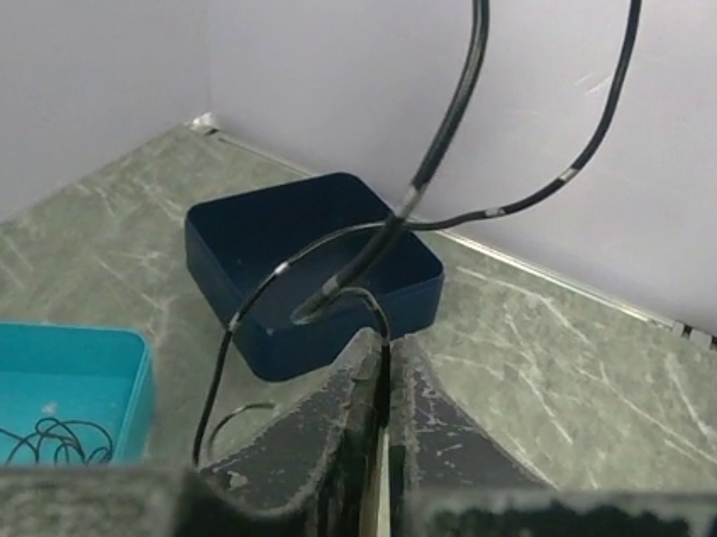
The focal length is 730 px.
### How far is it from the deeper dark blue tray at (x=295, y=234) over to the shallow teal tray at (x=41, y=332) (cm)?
Roughly 27.2 centimeters.

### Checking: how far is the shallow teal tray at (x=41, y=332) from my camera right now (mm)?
Roughly 562 millimeters.

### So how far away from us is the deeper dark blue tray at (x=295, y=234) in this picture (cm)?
Roughly 75.7 centimeters.

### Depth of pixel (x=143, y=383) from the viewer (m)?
Roughly 0.541 meters.

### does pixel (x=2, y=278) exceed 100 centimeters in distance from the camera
No.

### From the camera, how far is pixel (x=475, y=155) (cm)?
Roughly 78.9 centimeters.

